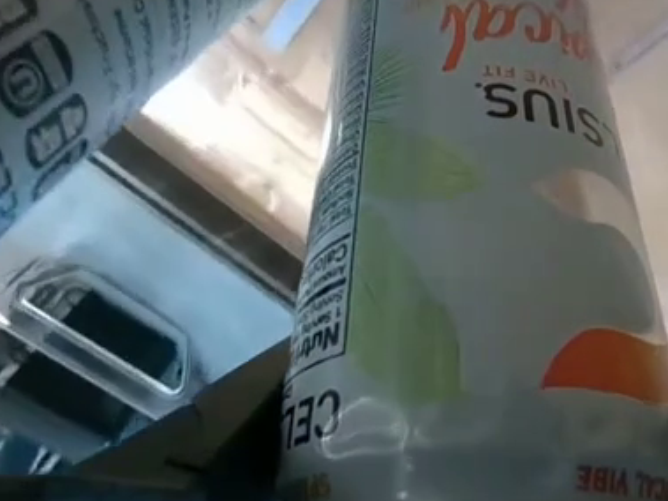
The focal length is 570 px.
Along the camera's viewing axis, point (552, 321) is 2.6in out.
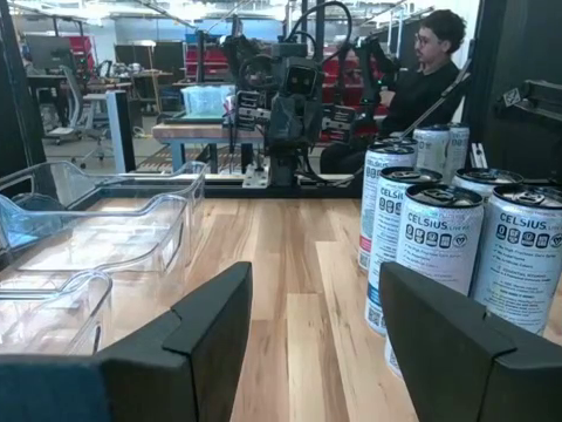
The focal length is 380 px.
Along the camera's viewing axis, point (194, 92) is 81.7in out.
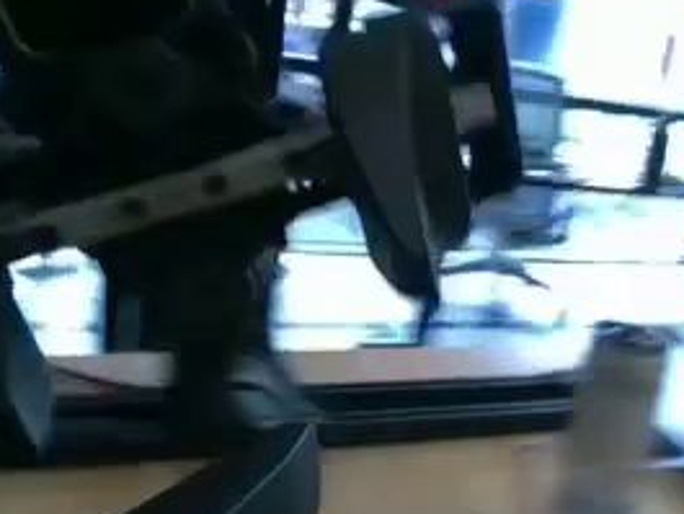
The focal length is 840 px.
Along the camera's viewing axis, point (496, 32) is 8.4in out.
